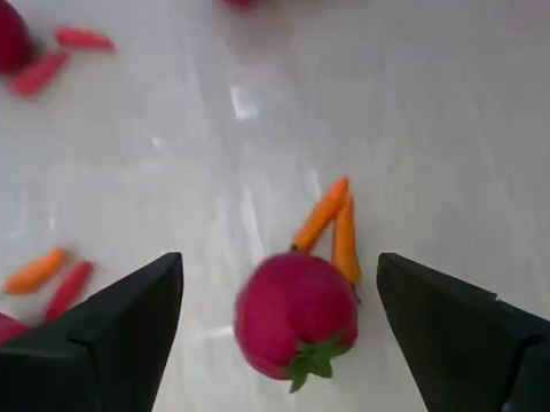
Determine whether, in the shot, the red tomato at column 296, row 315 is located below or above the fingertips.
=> below
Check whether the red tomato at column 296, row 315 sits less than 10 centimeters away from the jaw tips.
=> yes
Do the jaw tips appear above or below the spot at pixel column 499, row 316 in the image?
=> above
